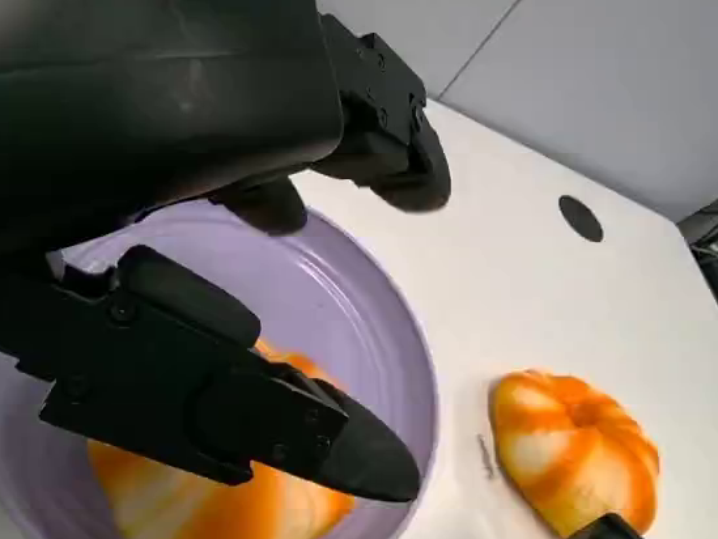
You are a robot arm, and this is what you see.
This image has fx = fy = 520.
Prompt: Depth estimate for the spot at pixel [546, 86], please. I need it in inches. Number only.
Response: 16.1

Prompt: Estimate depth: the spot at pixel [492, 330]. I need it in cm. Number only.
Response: 31.1

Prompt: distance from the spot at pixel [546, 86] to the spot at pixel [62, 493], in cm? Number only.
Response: 40.8

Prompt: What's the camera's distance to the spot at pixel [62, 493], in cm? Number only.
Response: 16.3

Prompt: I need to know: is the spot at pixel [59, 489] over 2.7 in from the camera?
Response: yes

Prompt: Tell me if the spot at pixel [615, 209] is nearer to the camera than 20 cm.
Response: no

